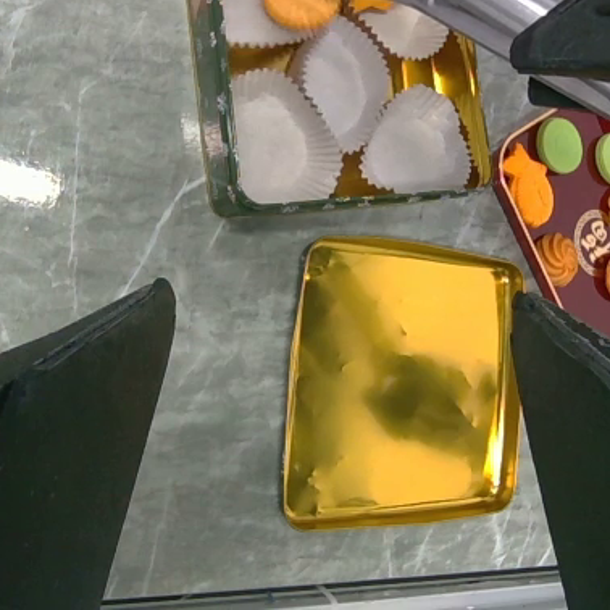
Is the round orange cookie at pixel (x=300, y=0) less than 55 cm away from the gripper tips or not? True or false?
true
